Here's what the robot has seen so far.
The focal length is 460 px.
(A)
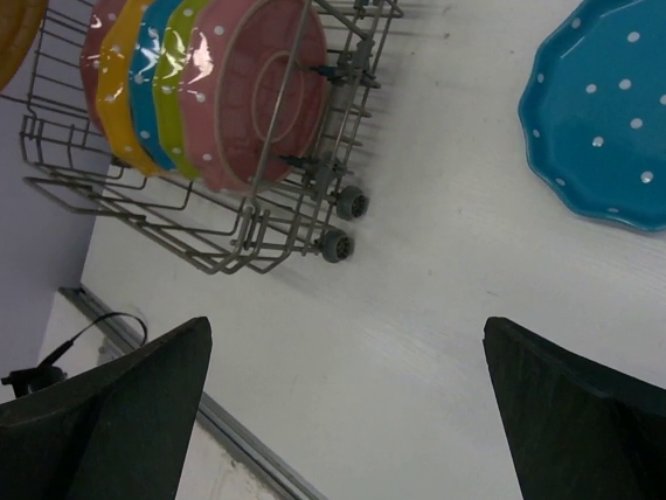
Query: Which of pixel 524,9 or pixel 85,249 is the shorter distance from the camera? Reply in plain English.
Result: Of the two, pixel 524,9 and pixel 85,249, the one nearest the camera is pixel 524,9.
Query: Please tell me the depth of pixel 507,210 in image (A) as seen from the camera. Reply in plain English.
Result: The estimated depth of pixel 507,210 in image (A) from the camera is 392 mm.
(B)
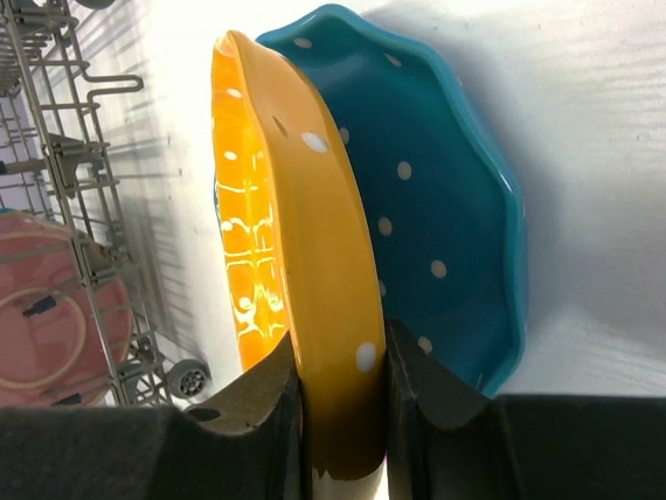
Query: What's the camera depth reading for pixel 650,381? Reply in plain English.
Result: From where the picture was taken, pixel 650,381 is about 136 mm away.
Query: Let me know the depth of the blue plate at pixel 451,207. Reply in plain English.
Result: The distance from the camera to the blue plate at pixel 451,207 is 165 mm.
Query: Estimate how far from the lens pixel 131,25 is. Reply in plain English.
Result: In this image, the depth of pixel 131,25 is roughly 362 mm.
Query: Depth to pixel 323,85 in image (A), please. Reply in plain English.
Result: From the look of it, pixel 323,85 in image (A) is 460 mm from the camera.
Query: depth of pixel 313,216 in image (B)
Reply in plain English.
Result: The depth of pixel 313,216 in image (B) is 106 mm.
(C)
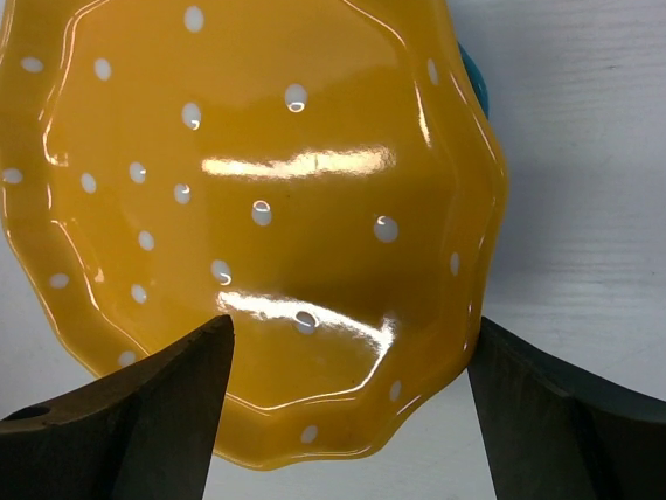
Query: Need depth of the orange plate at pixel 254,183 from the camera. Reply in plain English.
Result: The z-distance from the camera to the orange plate at pixel 254,183 is 167 mm.
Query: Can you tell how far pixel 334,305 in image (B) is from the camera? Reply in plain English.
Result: Pixel 334,305 in image (B) lies at roughly 104 mm from the camera.
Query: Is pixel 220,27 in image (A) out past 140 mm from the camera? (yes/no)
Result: Yes
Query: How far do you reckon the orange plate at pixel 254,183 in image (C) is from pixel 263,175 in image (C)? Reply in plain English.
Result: The straight-line distance between the orange plate at pixel 254,183 in image (C) and pixel 263,175 in image (C) is 5 mm.
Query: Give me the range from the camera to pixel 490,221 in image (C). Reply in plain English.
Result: From the lens, pixel 490,221 in image (C) is about 135 mm away.
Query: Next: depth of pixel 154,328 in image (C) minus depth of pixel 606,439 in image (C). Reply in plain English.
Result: Pixel 154,328 in image (C) sits deeper in the scene than pixel 606,439 in image (C), by 137 mm.
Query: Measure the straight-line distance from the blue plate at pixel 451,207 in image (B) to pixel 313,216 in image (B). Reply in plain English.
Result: The blue plate at pixel 451,207 in image (B) and pixel 313,216 in image (B) sit about 76 mm from each other.
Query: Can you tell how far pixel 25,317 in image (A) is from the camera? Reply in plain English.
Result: Measured from the camera, pixel 25,317 in image (A) is 845 mm away.
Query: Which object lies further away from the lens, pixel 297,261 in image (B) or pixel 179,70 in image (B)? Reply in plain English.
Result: Of pixel 297,261 in image (B) and pixel 179,70 in image (B), the camera is farther from pixel 179,70 in image (B).
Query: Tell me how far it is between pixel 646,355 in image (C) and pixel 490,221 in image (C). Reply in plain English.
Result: Between pixel 646,355 in image (C) and pixel 490,221 in image (C), the distance is 88 mm.
